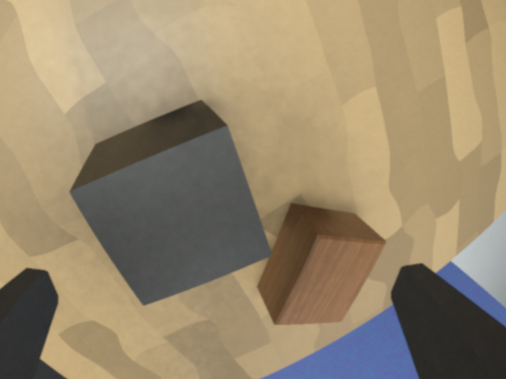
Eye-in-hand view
**Question:** In this image, is the block at 318,265 less than 0.2 metres from the tips of the fingers?
**Answer:** Yes

**Question:** how far is the hand from the block at 171,203 at the finger tips
**Answer:** 0.037 metres

**Question:** What's the fingertip-to-target distance if the target is the surface at 211,58?
**Answer:** 0.104 metres

